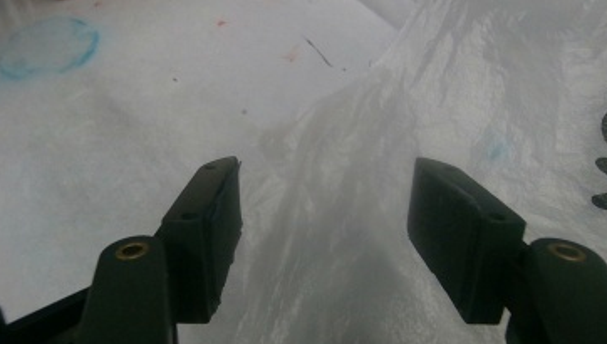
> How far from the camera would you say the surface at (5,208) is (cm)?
It's roughly 13.3 centimeters from the lens.
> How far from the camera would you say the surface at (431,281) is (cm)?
It's roughly 11.4 centimeters from the lens.
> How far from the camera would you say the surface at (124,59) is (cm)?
It's roughly 17.1 centimeters from the lens.
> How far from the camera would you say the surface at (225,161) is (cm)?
It's roughly 9.7 centimeters from the lens.
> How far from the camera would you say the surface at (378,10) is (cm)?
It's roughly 18.3 centimeters from the lens.
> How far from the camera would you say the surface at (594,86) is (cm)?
It's roughly 15.1 centimeters from the lens.
